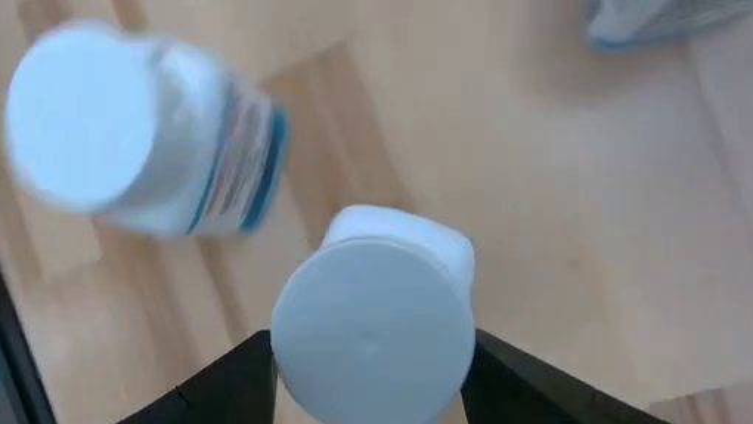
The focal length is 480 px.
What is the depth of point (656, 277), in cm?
15.3
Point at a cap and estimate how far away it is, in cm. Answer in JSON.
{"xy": [288, 368], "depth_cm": 9.3}
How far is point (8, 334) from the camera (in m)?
0.218
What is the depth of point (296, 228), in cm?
18.1
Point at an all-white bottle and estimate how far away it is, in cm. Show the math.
Pixel: (372, 340)
Edges: (282, 290), (474, 354)
Size in pixels = sqrt((474 - 282)^2 + (354 - 290)^2) = 202 px
Real size ≈ 3.7 cm
Depth = focal length * real size / size in pixels = 480 * 3.7 / 202 = 8.8 cm
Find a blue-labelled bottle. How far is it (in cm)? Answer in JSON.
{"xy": [127, 133], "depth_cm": 10.1}
